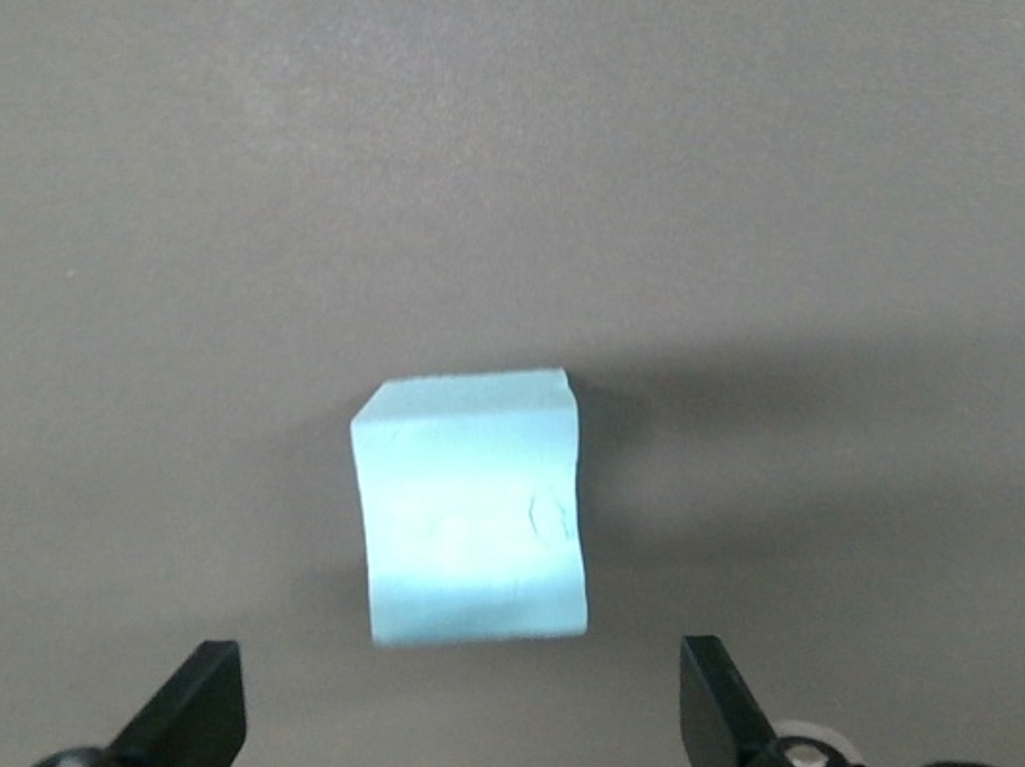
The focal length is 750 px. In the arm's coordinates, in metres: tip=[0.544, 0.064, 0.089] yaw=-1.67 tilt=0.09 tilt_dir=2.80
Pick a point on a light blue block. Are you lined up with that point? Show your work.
Light blue block: at (464, 458)
Going straight down, the gripper lands at: (474, 622)
Offset right in the picture: about -0.001 m
Offset up in the picture: about 0.044 m
Picture right, in the arm's axes = (cos(yaw), sin(yaw)) = (cos(-1.67), sin(-1.67)) = (-0.099, -0.995)
Picture up, in the arm's axes = (-sin(yaw), cos(yaw)) = (0.995, -0.099)
Move = offset right * picture right + offset up * picture up = -0.001 * (-0.099, -0.995) + 0.044 * (0.995, -0.099) = (0.044, -0.003) m
Target = tip + move = (0.544, 0.064) + (0.044, -0.003) = (0.588, 0.061) m
Length of the move = sqrt(0.044^2 + (-0.003)^2) = 0.044 m
Lined up (within 0.02 m)? 0.044 >= 0.02, so no
